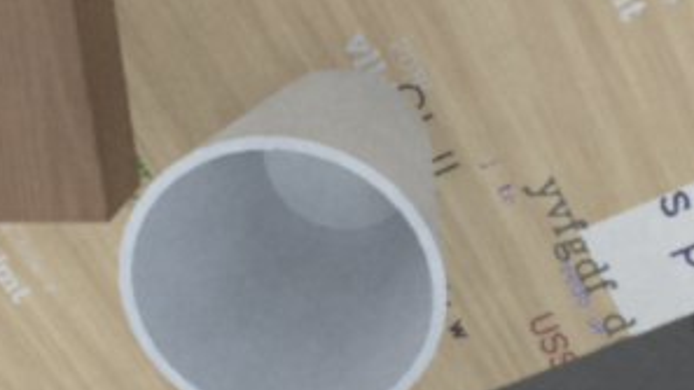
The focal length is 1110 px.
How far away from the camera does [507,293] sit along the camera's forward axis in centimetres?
35.9

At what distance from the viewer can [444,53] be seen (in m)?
0.331

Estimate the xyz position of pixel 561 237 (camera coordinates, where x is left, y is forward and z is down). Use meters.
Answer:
(-0.068, 0.348, 0.013)

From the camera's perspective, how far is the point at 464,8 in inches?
12.78

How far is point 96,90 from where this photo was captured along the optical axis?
328 mm

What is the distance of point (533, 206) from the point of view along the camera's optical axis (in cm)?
34.5

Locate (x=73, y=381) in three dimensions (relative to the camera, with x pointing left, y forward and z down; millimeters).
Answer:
(95, 398, 65)

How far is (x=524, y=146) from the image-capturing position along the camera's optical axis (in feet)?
1.109

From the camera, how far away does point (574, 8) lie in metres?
0.319

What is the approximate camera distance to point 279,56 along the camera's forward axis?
340mm

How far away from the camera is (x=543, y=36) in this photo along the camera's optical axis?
32.4cm

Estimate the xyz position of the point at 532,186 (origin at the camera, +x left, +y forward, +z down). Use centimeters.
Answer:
(-5.7, 34.3, -0.3)
